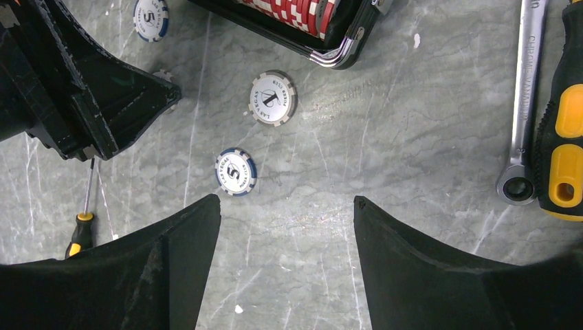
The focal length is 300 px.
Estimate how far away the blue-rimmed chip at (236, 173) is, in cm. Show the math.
True size ≈ 4.0 cm
Edge pixels: (223, 151), (248, 192)
Size in the image = sqrt((248 - 223)^2 + (192 - 151)^2) = 48 px
Distance = focal length * true size / size in the image = 300 * 4.0 / 48 = 25.0 cm
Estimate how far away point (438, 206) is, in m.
0.185
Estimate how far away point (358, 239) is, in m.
0.134
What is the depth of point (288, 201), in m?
0.232
